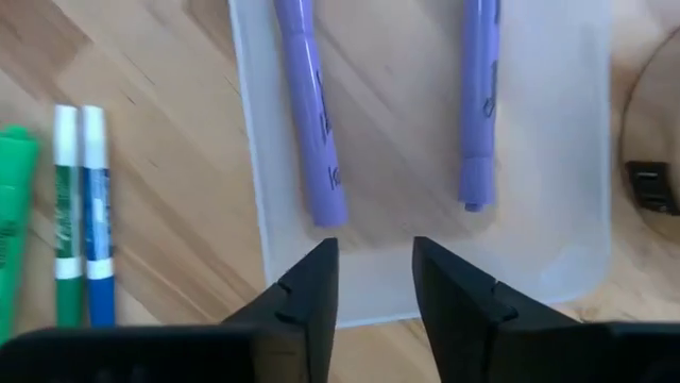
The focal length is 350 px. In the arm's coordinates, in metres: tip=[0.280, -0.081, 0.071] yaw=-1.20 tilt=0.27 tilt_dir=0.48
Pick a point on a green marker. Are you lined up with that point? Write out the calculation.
Green marker: at (17, 143)
Where the gripper would land: (370, 212)
Gap right in the image ≈ -0.172 m
Gap up in the image ≈ 0.037 m
Image right, in the arm's axes = (cos(yaw), sin(yaw)) = (cos(-1.20), sin(-1.20)) = (0.362, -0.932)
Image up, in the arm's axes = (-sin(yaw), cos(yaw)) = (0.932, 0.362)
Move = gap right × image right + gap up × image up = -0.172 × (0.362, -0.932) + 0.037 × (0.932, 0.362) = (-0.028, 0.174) m
Goal = tip + move = (0.280, -0.081) + (-0.028, 0.174) = (0.252, 0.093) m
Distance to move = √((-0.028)² + 0.174²) = 0.176 m
Lined up (within 0.02 m)? 0.176 ≥ 0.02, so no
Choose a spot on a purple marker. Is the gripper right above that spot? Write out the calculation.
Purple marker: at (324, 189)
Where the gripper would land: (370, 212)
Gap right in the image ≈ -0.022 m
Gap up in the image ≈ 0.014 m
Image right, in the arm's axes = (cos(yaw), sin(yaw)) = (cos(-1.20), sin(-1.20)) = (0.362, -0.932)
Image up, in the arm's axes = (-sin(yaw), cos(yaw)) = (0.932, 0.362)
Move = gap right × image right + gap up × image up = -0.022 × (0.362, -0.932) + 0.014 × (0.932, 0.362) = (0.005, 0.026) m
Goal = tip + move = (0.280, -0.081) + (0.005, 0.026) = (0.285, -0.055) m
Distance to move = √(0.005² + 0.026²) = 0.026 m
Lined up (within 0.02 m)? 0.026 ≥ 0.02, so no
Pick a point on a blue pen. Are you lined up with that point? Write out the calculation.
Blue pen: at (96, 171)
Where the gripper would land: (370, 212)
Gap right in the image ≈ -0.140 m
Gap up in the image ≈ 0.022 m
Image right, in the arm's axes = (cos(yaw), sin(yaw)) = (cos(-1.20), sin(-1.20)) = (0.362, -0.932)
Image up, in the arm's axes = (-sin(yaw), cos(yaw)) = (0.932, 0.362)
Move = gap right × image right + gap up × image up = -0.140 × (0.362, -0.932) + 0.022 × (0.932, 0.362) = (-0.030, 0.138) m
Goal = tip + move = (0.280, -0.081) + (-0.030, 0.138) = (0.250, 0.057) m
Distance to move = √((-0.030)² + 0.138²) = 0.141 m
Lined up (within 0.02 m)? 0.141 ≥ 0.02, so no
